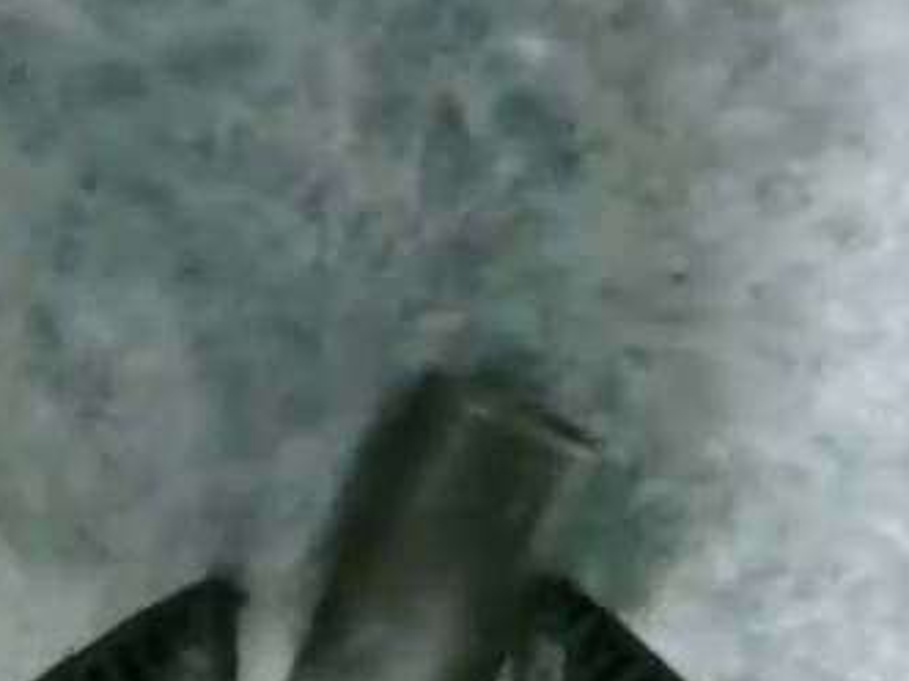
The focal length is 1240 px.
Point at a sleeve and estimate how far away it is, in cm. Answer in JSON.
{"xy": [435, 567], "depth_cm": 11.5}
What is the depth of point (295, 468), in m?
0.117
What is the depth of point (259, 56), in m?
0.110
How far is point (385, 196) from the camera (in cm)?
11.3
